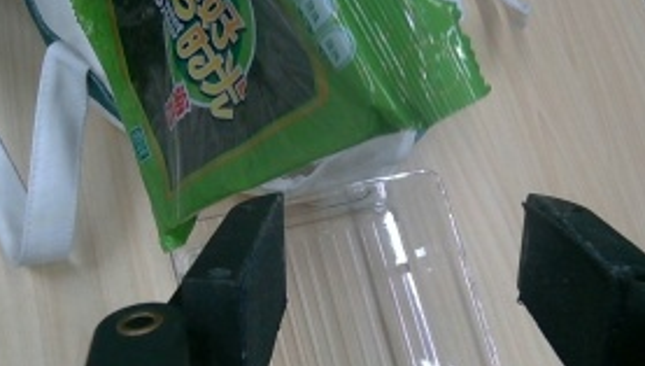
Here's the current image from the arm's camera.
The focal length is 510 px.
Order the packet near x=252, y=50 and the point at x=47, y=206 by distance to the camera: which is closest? packet near x=252, y=50
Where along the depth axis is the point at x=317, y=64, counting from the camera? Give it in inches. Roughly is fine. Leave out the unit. 5
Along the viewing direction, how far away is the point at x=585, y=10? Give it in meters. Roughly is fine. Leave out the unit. 0.46
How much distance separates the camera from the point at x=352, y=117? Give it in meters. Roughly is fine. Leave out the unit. 0.13
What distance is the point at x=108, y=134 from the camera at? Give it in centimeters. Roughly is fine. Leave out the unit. 35
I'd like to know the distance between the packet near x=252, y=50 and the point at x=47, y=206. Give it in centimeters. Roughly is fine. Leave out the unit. 18
